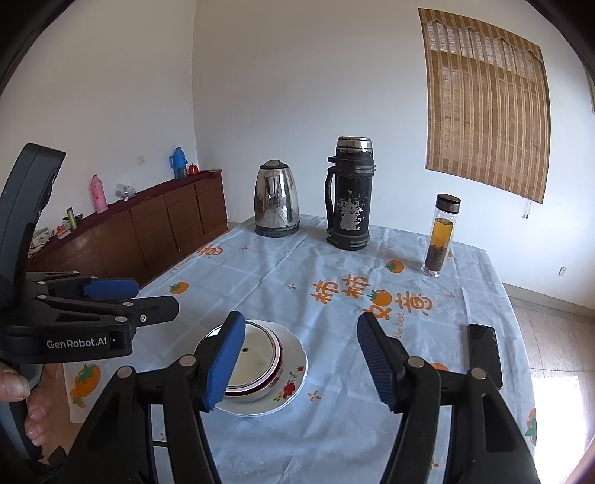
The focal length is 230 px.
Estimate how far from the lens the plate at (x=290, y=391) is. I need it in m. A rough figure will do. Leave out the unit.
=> 0.27
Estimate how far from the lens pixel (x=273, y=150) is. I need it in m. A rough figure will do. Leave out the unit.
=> 2.07
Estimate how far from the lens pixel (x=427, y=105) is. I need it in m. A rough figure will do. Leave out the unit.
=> 1.26
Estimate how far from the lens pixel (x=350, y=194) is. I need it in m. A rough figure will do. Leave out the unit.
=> 0.60
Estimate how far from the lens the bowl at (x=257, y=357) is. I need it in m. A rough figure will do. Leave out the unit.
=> 0.32
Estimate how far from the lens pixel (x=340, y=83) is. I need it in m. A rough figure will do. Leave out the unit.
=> 1.48
